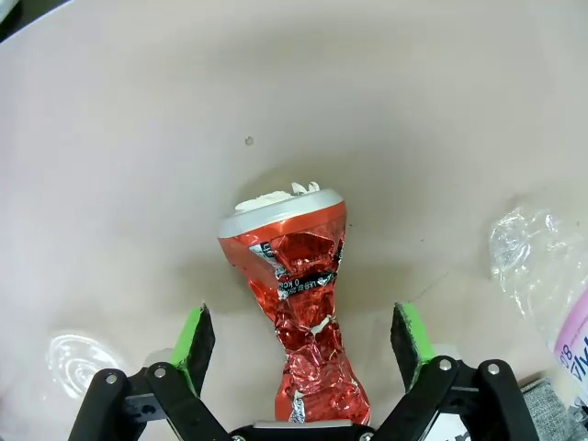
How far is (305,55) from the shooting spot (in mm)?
136

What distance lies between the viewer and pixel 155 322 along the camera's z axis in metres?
0.17

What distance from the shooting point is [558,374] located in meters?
0.23

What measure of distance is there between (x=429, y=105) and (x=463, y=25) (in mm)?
50

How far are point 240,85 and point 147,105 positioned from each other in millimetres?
44

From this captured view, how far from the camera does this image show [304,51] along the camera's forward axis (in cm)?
13.5

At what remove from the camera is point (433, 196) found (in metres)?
0.16

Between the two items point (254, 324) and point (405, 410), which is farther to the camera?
point (254, 324)

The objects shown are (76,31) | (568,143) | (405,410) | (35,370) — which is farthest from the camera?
(35,370)

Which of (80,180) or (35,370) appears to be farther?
(35,370)

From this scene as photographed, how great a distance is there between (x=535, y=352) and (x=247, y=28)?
12.13 inches

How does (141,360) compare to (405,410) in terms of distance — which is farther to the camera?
(141,360)

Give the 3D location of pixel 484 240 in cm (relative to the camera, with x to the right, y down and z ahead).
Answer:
(11.1, 0.8, 17.3)

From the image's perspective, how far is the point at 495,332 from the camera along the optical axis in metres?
0.20

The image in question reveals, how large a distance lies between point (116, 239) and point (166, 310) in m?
0.05

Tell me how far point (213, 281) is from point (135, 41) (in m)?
0.13

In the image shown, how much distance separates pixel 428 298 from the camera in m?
0.18

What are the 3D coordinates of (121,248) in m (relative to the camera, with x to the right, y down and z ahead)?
(-0.090, 0.011, 0.158)

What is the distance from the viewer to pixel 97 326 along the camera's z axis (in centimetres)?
17.3

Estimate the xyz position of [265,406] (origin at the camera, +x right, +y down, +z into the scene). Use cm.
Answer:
(-2.0, 12.1, 20.2)

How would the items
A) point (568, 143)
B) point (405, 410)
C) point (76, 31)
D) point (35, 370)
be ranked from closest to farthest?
1. point (405, 410)
2. point (76, 31)
3. point (568, 143)
4. point (35, 370)

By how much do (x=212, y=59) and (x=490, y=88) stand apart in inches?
5.54

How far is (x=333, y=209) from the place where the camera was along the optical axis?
0.12 meters
